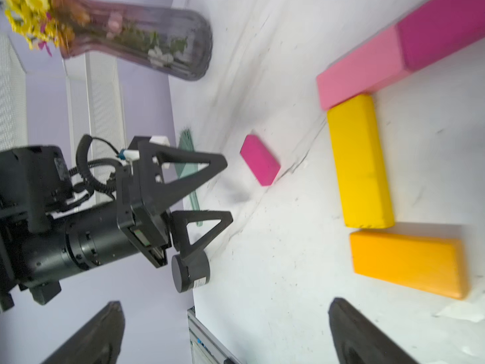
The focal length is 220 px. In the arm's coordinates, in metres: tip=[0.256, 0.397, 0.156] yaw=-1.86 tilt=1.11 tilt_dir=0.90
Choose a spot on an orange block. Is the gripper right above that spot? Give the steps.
Orange block: pixel (409, 262)
Where the gripper would land: (386, 254)
Offset right in the picture ~ 0.013 m
Offset up in the picture ~ 0.000 m
Picture right, in the arm's axes = (cos(yaw), sin(yaw)) = (cos(-1.86), sin(-1.86)) = (-0.285, -0.958)
Picture up, in the arm's axes = (-sin(yaw), cos(yaw)) = (0.958, -0.285)
Move = offset right * picture right + offset up * picture up = 0.013 * (-0.285, -0.958) + 0.000 * (0.958, -0.285) = (-0.004, -0.012) m
Target = tip + move = (0.256, 0.397) + (-0.004, -0.012) = (0.252, 0.385) m
Length of the move = sqrt((-0.004)**2 + (-0.012)**2) = 0.013 m
Lined up (within 0.02 m)? 0.013 < 0.02, so yes
